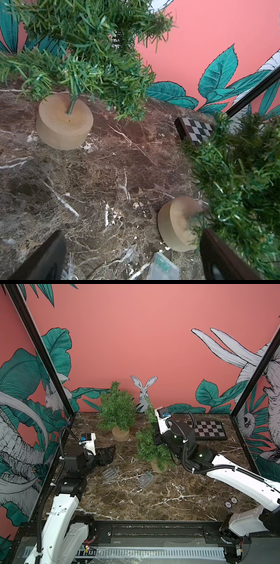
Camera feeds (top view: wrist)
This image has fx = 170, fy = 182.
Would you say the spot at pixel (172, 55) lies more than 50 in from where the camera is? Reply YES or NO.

NO

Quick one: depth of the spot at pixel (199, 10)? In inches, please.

19.9 in

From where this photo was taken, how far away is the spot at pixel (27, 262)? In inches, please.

2.7 in

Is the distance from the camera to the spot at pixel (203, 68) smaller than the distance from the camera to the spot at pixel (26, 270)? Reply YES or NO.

NO

